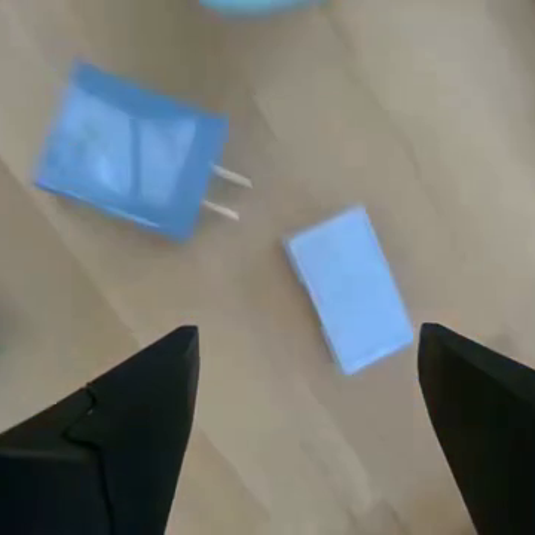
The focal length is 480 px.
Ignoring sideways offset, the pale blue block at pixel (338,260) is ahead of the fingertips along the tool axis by 9 centimeters.
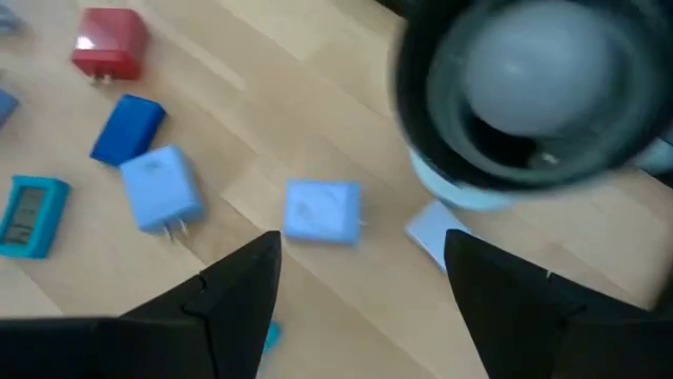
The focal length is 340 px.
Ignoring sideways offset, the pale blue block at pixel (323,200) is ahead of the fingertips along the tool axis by 14 centimeters.
